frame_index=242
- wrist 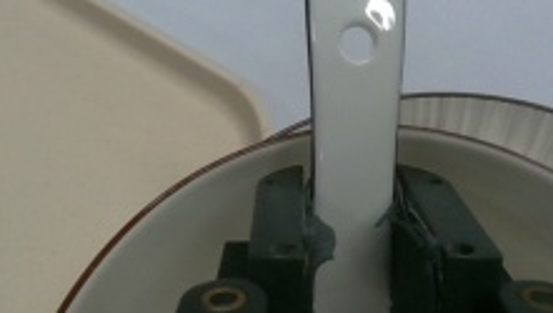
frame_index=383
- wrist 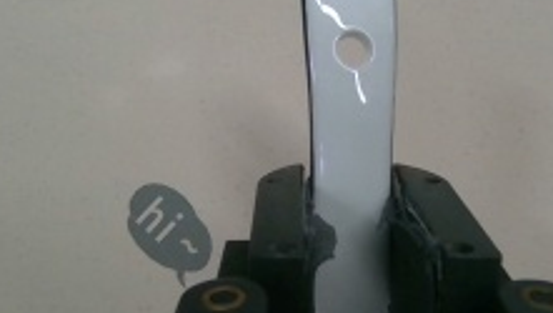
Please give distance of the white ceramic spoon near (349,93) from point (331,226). About 23 mm
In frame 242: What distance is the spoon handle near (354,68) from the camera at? About 86 mm
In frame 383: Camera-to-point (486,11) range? About 168 mm
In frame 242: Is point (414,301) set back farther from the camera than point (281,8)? No
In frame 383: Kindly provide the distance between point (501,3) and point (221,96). About 92 mm
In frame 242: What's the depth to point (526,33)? About 207 mm
